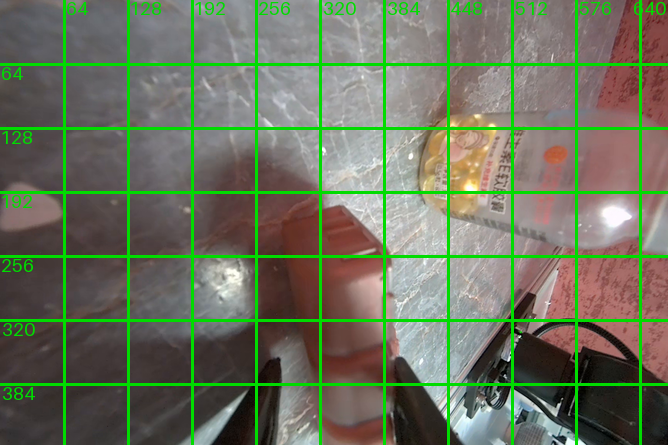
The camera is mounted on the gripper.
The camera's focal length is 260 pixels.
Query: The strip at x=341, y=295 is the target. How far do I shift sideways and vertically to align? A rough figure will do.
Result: 0 cm right, then 4 cm up.
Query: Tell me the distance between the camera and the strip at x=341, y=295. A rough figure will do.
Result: Around 7 cm.
